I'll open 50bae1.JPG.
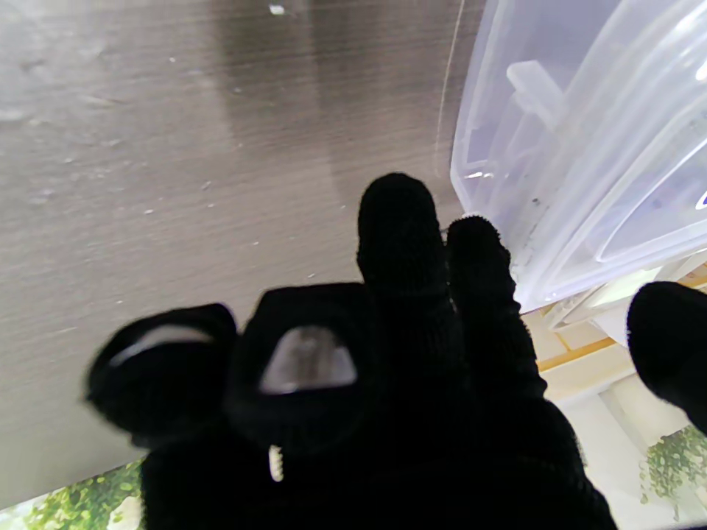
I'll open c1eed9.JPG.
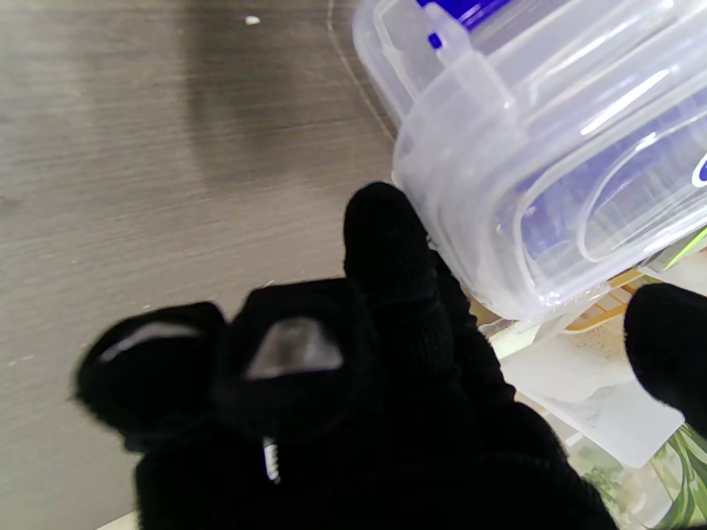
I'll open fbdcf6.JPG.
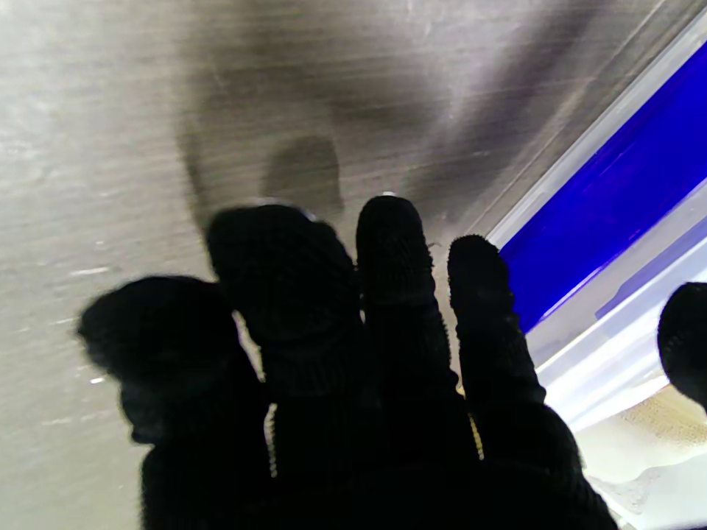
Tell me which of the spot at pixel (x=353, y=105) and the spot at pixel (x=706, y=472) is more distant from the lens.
the spot at pixel (x=706, y=472)

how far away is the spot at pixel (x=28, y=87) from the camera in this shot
3.1 in

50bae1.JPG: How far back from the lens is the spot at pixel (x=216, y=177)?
6.1 in

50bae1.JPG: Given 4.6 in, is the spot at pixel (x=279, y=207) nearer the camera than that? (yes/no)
no

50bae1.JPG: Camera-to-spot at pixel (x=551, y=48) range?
5.7 in

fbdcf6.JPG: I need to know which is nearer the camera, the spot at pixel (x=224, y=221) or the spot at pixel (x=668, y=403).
the spot at pixel (x=224, y=221)

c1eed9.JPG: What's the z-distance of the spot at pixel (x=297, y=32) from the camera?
4.4 in

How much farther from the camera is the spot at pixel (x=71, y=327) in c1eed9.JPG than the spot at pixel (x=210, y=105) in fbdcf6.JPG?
2.9 in

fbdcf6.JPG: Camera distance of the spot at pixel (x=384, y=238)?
3.5 in

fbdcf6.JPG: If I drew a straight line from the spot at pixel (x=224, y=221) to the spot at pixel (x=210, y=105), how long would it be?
1.6 in

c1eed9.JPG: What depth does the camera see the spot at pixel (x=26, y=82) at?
3.9 in

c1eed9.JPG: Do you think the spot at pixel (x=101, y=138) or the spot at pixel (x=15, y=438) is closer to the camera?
the spot at pixel (x=101, y=138)

